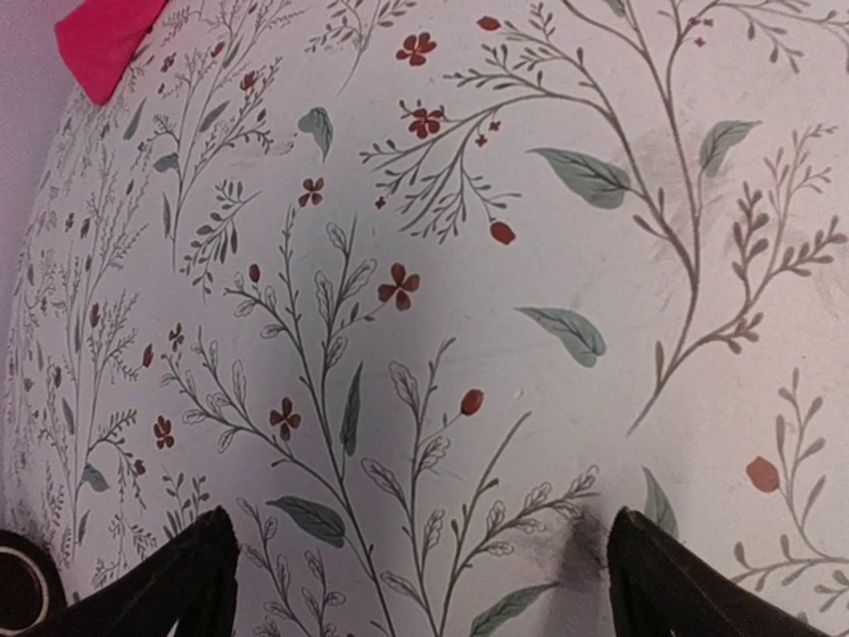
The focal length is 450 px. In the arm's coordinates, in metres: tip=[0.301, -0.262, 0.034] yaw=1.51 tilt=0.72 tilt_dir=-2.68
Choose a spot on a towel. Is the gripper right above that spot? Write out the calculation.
Towel: at (101, 36)
Going straight down, the gripper lands at: (466, 508)
Error right in the picture ≈ -0.271 m
Error up in the picture ≈ 0.290 m
Picture right, in the arm's axes = (cos(yaw), sin(yaw)) = (cos(1.51), sin(1.51)) = (0.061, 0.998)
Picture up, in the arm's axes = (-sin(yaw), cos(yaw)) = (-0.998, 0.061)
Move = error right × picture right + error up × picture up = -0.271 × (0.061, 0.998) + 0.290 × (-0.998, 0.061) = (-0.306, -0.253) m
Target = tip + move = (0.301, -0.262) + (-0.306, -0.253) = (-0.005, -0.515) m
Length of the move = √((-0.306)² + (-0.253)²) = 0.397 m
Lined up (within 0.02 m)? 0.397 ≥ 0.02, so no
